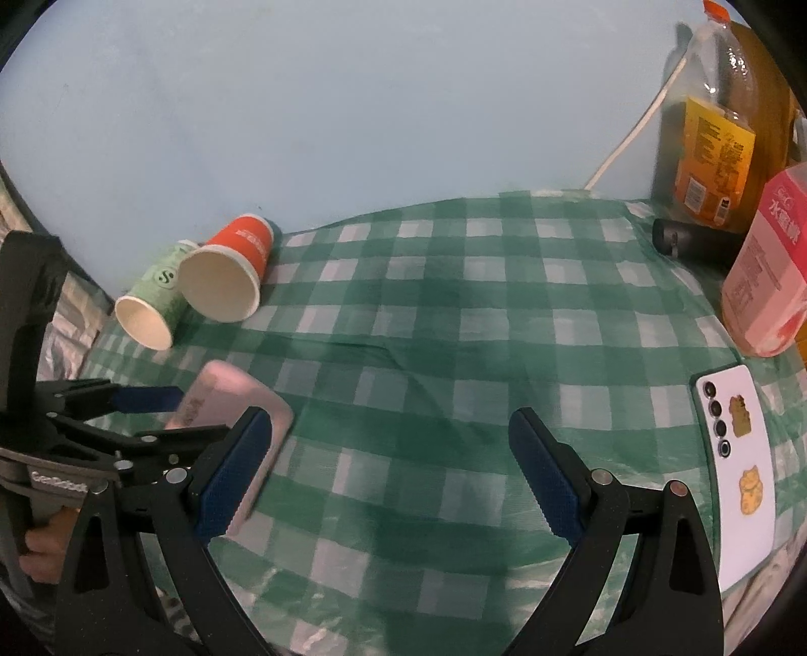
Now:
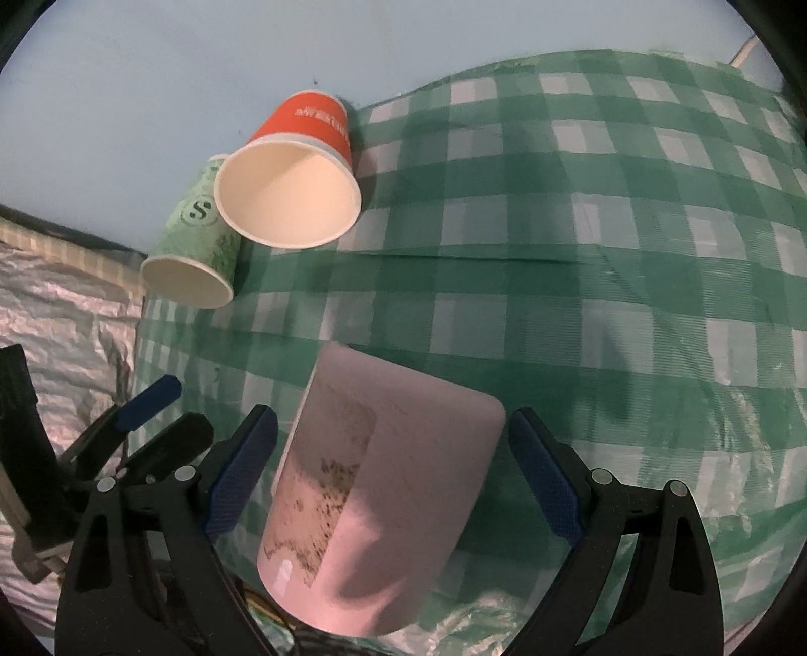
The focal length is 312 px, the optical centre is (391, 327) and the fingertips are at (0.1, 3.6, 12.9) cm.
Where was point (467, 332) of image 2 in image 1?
[294, 381]
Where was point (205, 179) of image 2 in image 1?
[174, 256]
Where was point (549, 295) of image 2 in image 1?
[344, 364]
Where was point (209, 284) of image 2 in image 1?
[159, 330]
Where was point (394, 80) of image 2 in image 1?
[313, 215]
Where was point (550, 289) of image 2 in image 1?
[346, 360]
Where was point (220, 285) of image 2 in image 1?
[165, 333]
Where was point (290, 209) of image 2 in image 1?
[219, 294]
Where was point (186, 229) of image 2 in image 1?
[153, 286]
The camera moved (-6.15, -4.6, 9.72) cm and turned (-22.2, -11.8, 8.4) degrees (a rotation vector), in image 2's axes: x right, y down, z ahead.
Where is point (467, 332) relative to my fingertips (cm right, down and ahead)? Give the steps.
Same point in image 1: (294, 381)
Lens distortion: small
Corrected for the turn = (294, 381) rotated by (22.2, 11.8, -8.4) degrees = (361, 267)
Disparity in x = 361 - 467 = -106 px
Pixels from centre = 361 - 391 = -30 px
Depth = (focal length * move right - pixels from centre * move ahead) / disparity = (312 * (-6.15) - (-30) * 9.72) / (-106) = (-1918.8 - (-291.6)) / (-106) = -1627.2 / (-106) = 15.4 cm
Right of the camera = (x - centre x) * depth / focal length = (467 - 391) * 15.4 / 312 = 3.8 cm
Down from the camera = (y - centre y) * depth / focal length = (332 - 327) * 15.4 / 312 = 0.2 cm
From the fingertips = (right, down, depth) - fingertips = (3.8, 0.2, 15.4) - (0.1, 3.6, 12.9) = (3.7, -3.4, 2.5) cm
Between the fingers? no
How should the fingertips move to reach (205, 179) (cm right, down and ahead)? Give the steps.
Same point in image 1: (174, 256)
Lens distortion: too large to triangulate
Estimated depth ≈ 21.2 cm
Right of the camera ≈ -16.2 cm
Down from the camera ≈ -12.9 cm
From the fingertips = (right, down, depth) - fingertips = (-16.2, -12.9, 21.2) - (0.1, 3.6, 12.9) = (-16.3, -16.5, 8.3) cm
Between the fingers? no
